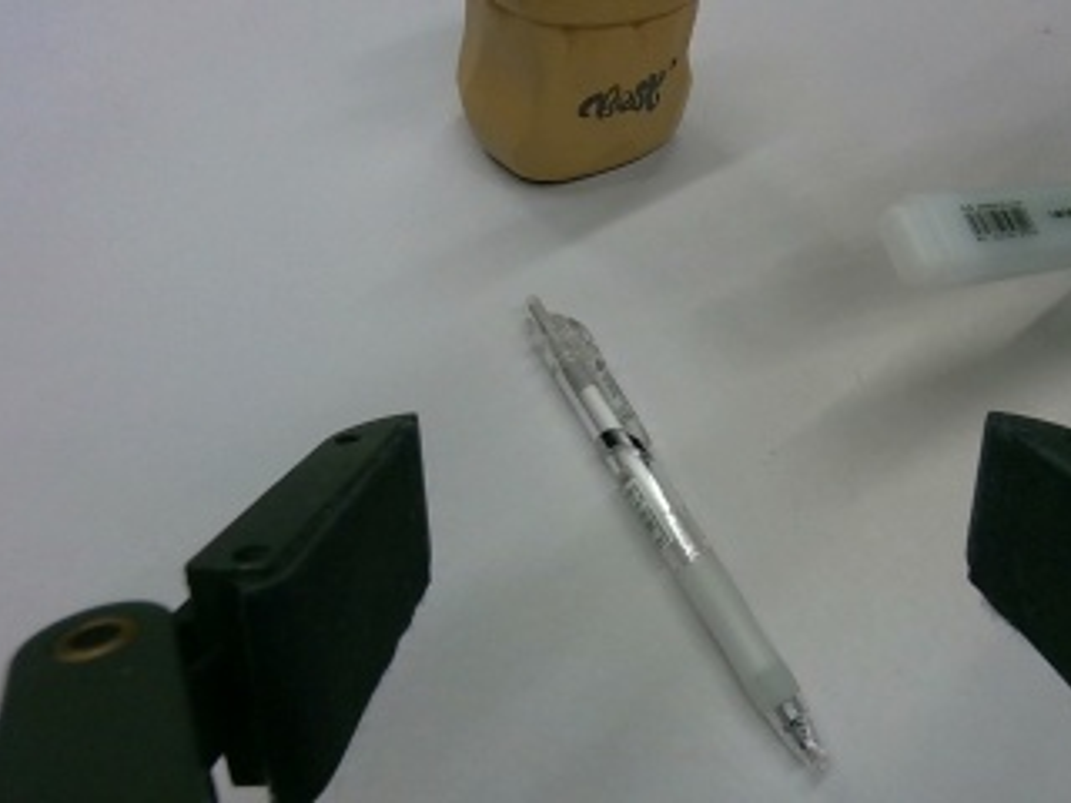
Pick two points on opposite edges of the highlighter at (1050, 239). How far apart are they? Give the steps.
True size ≈ 2.2 cm
Opposite edges: (1046, 190), (1053, 270)
Apparent size = √((1053 - 1046)² + (270 - 190)²) = 80 px
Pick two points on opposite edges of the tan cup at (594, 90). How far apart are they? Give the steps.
True size ≈ 7.9 cm
Opposite edges: (460, 90), (687, 90)
Apparent size = 687 - 460 = 227 px
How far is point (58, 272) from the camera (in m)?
0.22
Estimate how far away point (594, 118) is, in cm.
23.9
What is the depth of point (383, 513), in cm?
8.5
